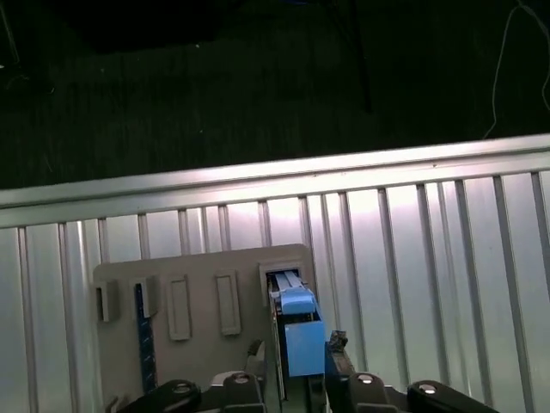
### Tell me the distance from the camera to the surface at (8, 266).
approximately 32.5 cm

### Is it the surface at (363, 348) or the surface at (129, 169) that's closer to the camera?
the surface at (363, 348)

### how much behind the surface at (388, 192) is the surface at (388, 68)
approximately 82.7 cm

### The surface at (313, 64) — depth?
approximately 115.6 cm

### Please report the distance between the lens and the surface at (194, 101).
approximately 114.4 cm

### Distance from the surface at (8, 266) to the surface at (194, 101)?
approximately 92.1 cm

